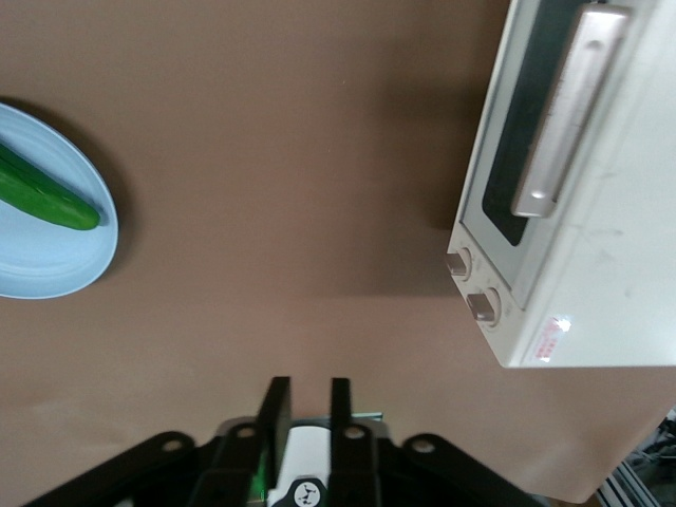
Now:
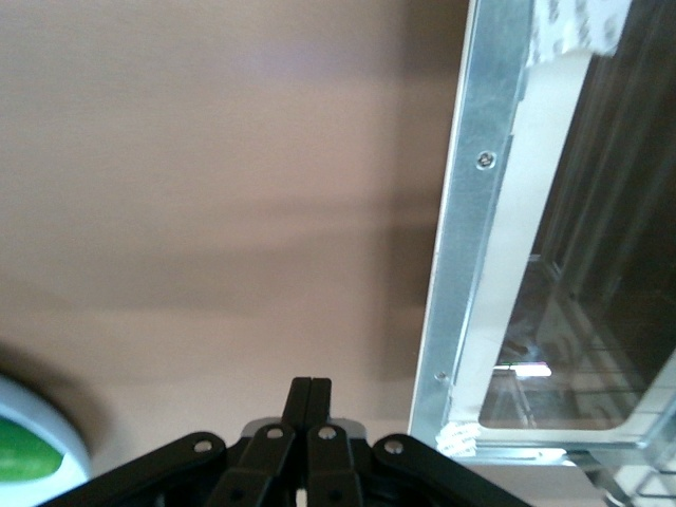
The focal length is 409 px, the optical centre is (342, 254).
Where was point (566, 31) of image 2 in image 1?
out of view
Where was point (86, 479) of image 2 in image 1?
[114, 238]
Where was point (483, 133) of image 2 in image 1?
out of view
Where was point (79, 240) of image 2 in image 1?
[145, 49]
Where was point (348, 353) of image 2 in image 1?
[291, 148]
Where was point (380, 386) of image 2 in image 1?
[310, 178]
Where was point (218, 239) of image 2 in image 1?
[223, 56]
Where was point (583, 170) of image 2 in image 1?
[408, 31]
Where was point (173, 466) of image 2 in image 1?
on the gripper
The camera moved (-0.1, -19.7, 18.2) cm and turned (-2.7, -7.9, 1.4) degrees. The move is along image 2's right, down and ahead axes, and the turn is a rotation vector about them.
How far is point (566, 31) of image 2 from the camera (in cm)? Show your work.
Same point in image 1: out of view, so can't triangulate
Depth by eye ≈ 12.5 cm
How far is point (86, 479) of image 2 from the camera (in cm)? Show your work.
Same point in image 1: (114, 238)
Lens distortion: small
With the camera's turn undone = (114, 238) rotated by (2.7, 7.9, -1.4) degrees = (182, 225)
Parallax in y = 225 − 479 = -254 px
Pixels from centre = 225 − 254 = -29 px
Depth = (focal length × move down − pixels from centre × move ahead) ÷ parallax = (409 × (-19.7) − (-29) × 18.2) ÷ (-254) = (-8057.3 − (-527.8)) ÷ (-254) = -7529.5 ÷ (-254) = 29.6 cm
